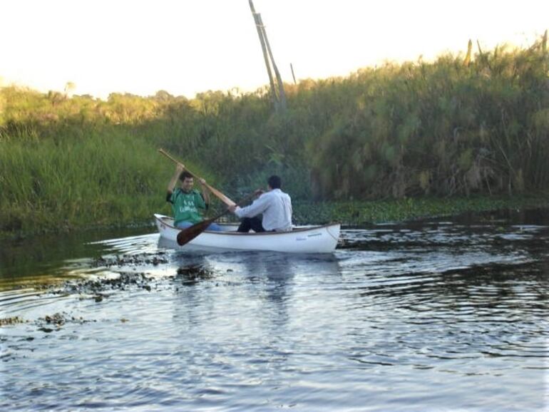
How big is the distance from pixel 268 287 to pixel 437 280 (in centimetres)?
235

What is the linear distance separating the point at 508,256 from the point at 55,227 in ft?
38.4

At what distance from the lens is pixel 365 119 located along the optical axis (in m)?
25.7

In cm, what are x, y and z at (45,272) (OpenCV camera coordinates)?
(-378, 110, 1526)

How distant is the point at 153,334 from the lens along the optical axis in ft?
32.5

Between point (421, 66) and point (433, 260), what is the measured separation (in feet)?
45.4

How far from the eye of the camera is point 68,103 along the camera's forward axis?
36688 mm

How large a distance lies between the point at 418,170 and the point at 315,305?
1399cm

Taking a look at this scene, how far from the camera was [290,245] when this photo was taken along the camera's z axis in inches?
643

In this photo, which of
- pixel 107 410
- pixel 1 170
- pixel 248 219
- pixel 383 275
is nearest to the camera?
pixel 107 410

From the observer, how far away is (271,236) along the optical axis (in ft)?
53.3

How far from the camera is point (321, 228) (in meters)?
15.7

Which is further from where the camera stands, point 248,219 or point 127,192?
point 127,192

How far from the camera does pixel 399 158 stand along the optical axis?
80.3 feet

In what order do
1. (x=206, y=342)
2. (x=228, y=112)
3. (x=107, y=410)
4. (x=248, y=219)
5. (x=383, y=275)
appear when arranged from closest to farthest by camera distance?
(x=107, y=410), (x=206, y=342), (x=383, y=275), (x=248, y=219), (x=228, y=112)

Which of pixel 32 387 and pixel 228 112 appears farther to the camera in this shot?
pixel 228 112

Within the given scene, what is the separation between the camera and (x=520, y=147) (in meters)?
24.1

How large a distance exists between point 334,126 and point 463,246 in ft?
32.7

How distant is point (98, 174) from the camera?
82.0 feet

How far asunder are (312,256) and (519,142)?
1009 centimetres

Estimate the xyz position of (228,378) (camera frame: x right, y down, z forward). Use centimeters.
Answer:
(-40, 150, 803)

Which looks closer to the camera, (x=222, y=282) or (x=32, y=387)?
(x=32, y=387)

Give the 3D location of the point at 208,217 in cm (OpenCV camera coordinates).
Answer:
(-171, 29, 2392)
